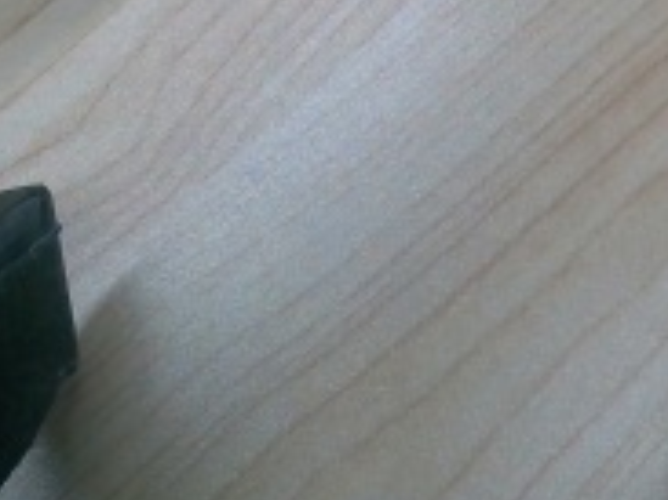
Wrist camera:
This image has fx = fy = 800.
The surface at x=352, y=191 is farther from the camera than the surface at x=27, y=395 by 0.9 in.
From where the picture was taken, the surface at x=454, y=432 is about 3.6 in away.
The estimated distance from the surface at x=622, y=293 to the surface at x=129, y=264 is 2.5 in.
The distance from the camera to the surface at x=626, y=268 comes out to 3.9 in.
Measured from the camera, the surface at x=129, y=264 is 4.1 in away.
Relative to the camera, the surface at x=622, y=293 sits at a depth of 3.8 in.
